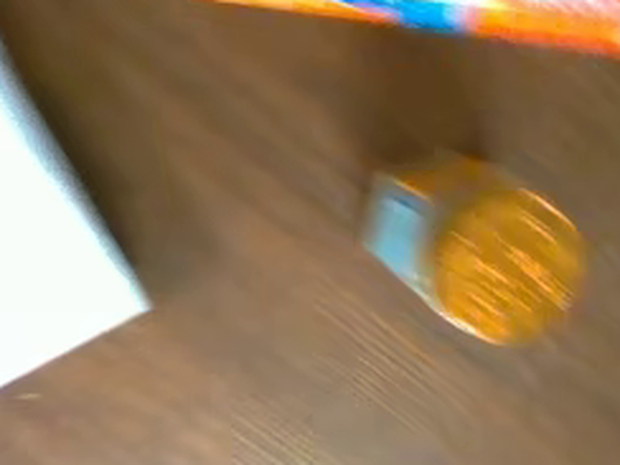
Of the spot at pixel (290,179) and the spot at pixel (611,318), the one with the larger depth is the spot at pixel (611,318).
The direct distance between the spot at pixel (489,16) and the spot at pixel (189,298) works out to 0.114m.
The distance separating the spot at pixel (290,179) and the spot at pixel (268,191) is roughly 0.008m.
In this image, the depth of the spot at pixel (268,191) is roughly 0.238m.
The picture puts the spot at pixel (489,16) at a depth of 0.214m.
